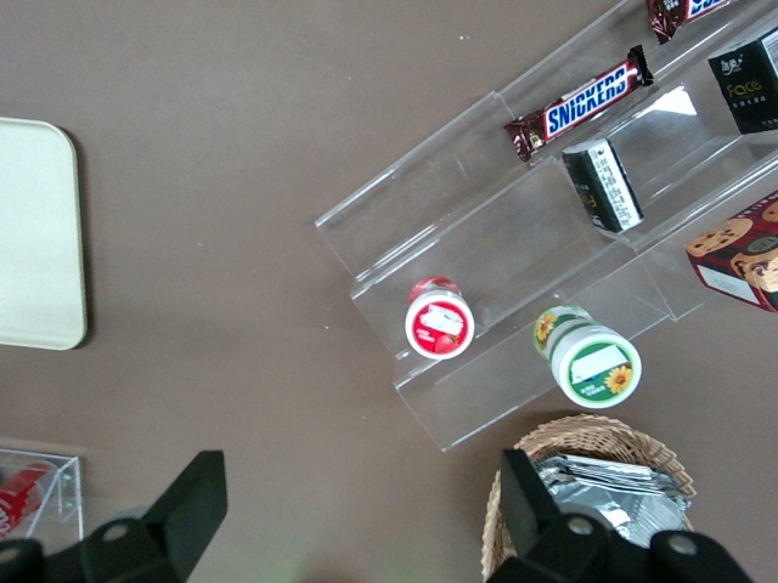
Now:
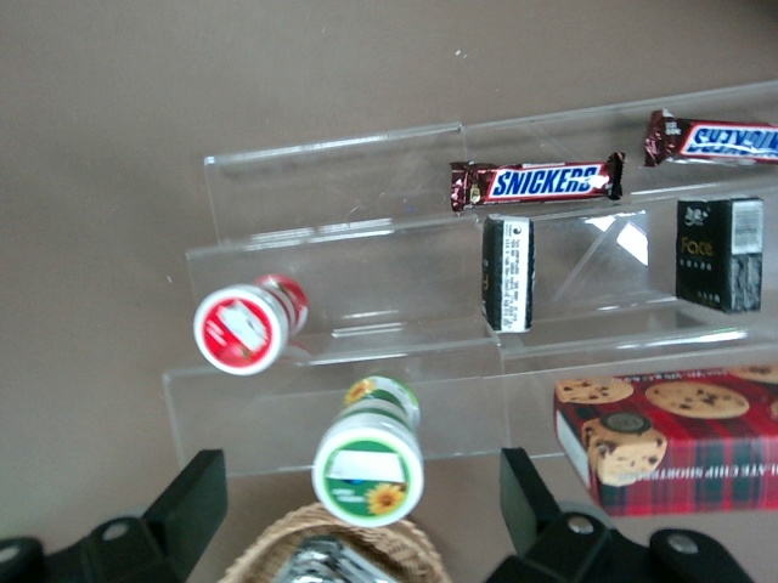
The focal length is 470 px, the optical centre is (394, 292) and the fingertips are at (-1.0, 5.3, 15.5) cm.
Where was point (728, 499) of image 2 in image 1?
out of view
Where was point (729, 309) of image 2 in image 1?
out of view
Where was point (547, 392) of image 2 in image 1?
[679, 257]
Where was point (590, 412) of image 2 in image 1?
[729, 251]
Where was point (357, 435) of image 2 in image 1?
[580, 346]
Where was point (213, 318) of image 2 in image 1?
[419, 326]
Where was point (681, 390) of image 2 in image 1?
out of view
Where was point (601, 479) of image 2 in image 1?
[767, 290]
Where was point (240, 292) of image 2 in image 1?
[428, 298]
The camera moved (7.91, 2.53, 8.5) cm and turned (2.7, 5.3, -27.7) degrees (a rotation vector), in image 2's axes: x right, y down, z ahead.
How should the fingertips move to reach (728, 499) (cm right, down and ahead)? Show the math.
Match in image 1: out of view, so can't triangulate
Estimated depth ≈ 22.3 cm
Right of the camera ≈ 16.1 cm
Down from the camera ≈ 10.0 cm
Offset = (right, down, depth) - fingertips = (16.1, 10.0, 22.3) - (-1.0, 5.3, 15.5) = (17.1, 4.7, 6.8) cm
Between the fingers? no
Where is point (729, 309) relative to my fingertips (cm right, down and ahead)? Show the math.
Match in image 1: out of view, so can't triangulate
Estimated depth ≈ 29.6 cm
Right of the camera ≈ 21.4 cm
Down from the camera ≈ 1.1 cm
Offset = (right, down, depth) - fingertips = (21.4, 1.1, 29.6) - (-1.0, 5.3, 15.5) = (22.4, -4.2, 14.1) cm
Between the fingers? no
